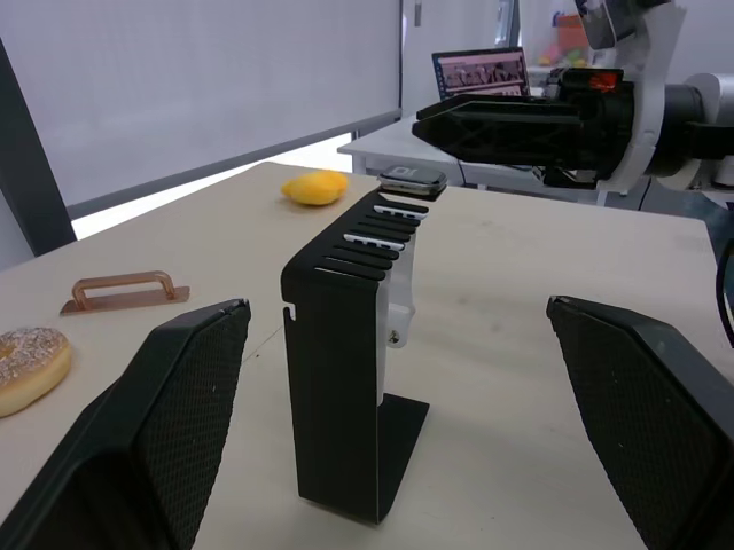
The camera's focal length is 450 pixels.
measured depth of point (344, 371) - 22.1 centimetres
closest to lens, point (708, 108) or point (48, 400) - point (708, 108)
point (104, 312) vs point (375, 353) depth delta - 26.9 centimetres
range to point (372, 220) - 24.0 centimetres
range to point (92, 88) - 81.9 centimetres
